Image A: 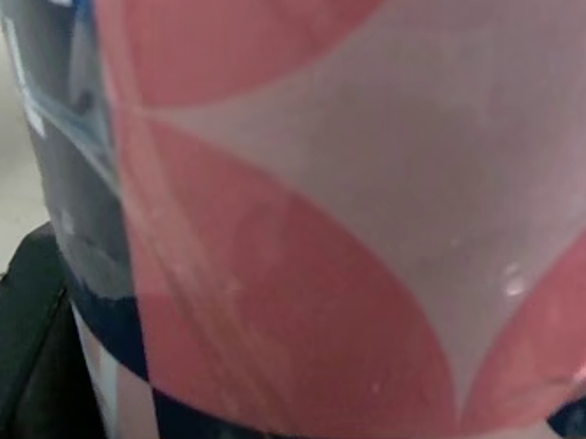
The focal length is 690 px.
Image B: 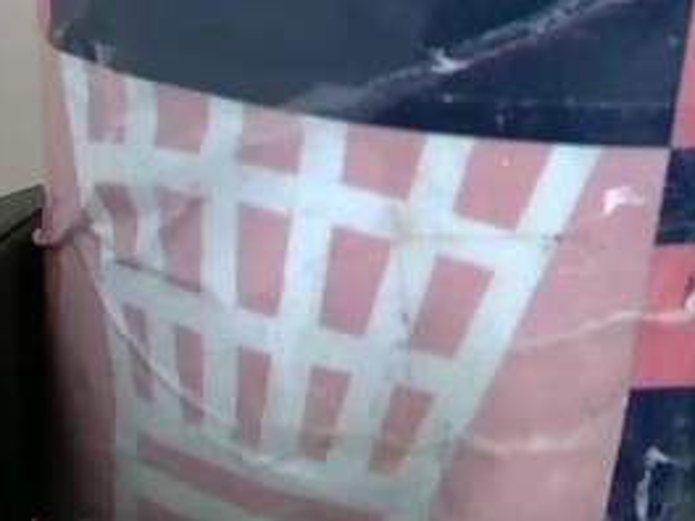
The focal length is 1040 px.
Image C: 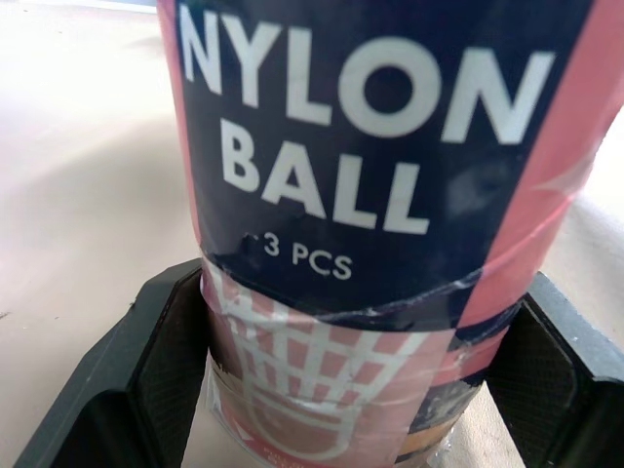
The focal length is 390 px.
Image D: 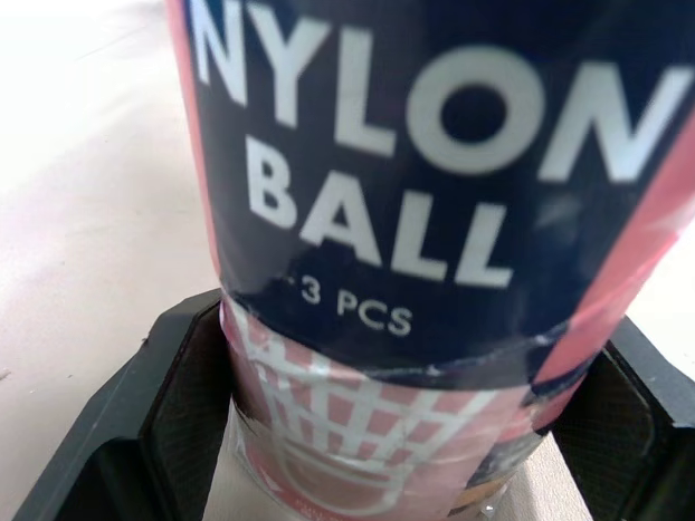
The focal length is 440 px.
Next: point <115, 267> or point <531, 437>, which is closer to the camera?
point <531, 437>
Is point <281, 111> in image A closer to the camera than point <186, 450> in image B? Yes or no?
yes
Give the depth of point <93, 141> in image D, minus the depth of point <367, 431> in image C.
11.8 cm
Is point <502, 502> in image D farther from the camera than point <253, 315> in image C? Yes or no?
yes
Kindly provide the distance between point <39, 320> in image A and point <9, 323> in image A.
~0.3 cm
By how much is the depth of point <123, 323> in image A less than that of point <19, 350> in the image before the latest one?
3.7 cm
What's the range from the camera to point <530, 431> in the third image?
~6.7 cm
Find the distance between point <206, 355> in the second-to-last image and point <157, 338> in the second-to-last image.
~2.4 cm
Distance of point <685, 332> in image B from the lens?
~6.3 cm
